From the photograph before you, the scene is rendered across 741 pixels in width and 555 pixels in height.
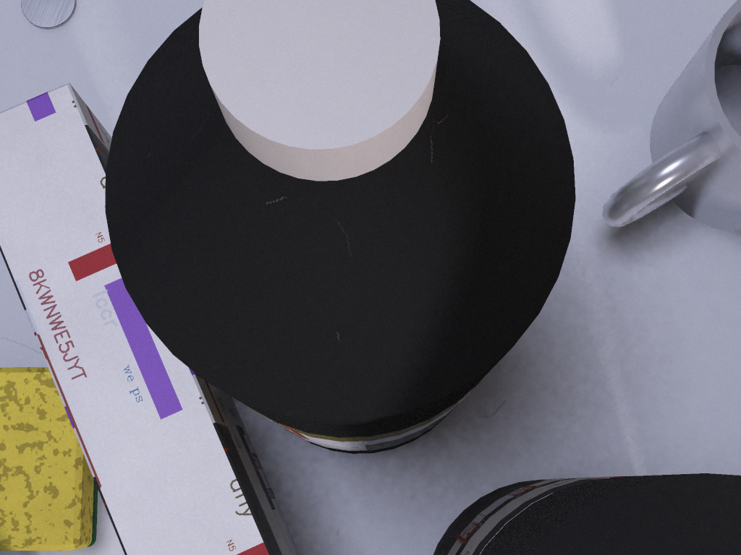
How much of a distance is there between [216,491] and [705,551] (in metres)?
0.19

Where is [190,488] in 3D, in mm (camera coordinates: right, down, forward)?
(-52, 62, 359)

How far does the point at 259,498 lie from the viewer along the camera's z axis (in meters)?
0.39

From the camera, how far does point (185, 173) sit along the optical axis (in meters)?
0.19

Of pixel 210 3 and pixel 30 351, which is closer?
pixel 210 3

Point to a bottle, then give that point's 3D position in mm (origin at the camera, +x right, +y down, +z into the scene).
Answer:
(341,207), at (-4, -10, 177)

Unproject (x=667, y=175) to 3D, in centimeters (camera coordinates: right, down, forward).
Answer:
(9.5, -3.3, 39.7)

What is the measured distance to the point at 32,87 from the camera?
18.78 inches

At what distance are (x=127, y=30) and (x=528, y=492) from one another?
0.25 m

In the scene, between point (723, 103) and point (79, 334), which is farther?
point (723, 103)

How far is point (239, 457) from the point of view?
387 millimetres

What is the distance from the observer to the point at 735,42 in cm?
44.5

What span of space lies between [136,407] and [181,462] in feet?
0.07

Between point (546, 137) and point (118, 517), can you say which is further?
point (118, 517)

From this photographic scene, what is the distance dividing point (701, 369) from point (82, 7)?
0.901 feet

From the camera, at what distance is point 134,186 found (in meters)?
0.21

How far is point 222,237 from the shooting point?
0.628ft

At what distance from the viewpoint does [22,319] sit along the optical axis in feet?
1.51
